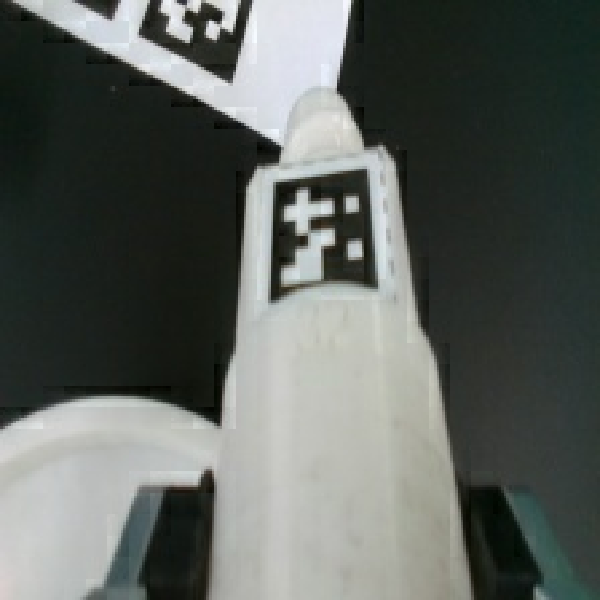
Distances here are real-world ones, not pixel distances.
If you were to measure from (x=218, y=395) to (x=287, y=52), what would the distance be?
0.344 feet

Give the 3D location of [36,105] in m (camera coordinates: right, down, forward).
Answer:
(-0.118, -0.047, 0.186)

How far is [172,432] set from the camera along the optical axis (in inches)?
6.00

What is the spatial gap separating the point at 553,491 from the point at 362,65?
0.14 meters

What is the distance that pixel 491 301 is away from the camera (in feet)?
0.64

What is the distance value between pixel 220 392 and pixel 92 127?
0.09m

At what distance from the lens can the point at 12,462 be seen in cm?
14.6

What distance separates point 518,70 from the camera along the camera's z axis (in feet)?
0.76

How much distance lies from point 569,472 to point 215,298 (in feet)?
0.50

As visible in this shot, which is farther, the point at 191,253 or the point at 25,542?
the point at 191,253

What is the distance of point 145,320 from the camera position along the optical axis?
0.554 ft

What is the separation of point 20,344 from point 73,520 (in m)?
0.05

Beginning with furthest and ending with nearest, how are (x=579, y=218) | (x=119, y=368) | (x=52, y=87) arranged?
1. (x=579, y=218)
2. (x=52, y=87)
3. (x=119, y=368)

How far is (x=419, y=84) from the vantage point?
0.721 feet

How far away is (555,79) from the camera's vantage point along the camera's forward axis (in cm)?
23.5

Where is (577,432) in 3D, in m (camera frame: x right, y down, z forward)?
(0.118, 0.033, 0.183)

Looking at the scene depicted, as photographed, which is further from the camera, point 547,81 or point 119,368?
point 547,81

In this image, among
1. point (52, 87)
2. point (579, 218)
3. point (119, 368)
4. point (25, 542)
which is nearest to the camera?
point (25, 542)

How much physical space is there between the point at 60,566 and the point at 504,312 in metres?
0.19

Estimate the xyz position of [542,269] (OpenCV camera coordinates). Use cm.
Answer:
(11.3, -0.7, 20.2)

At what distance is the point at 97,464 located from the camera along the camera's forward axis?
0.15 meters

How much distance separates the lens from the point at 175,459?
0.501 ft

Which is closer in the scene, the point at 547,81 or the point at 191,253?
the point at 191,253
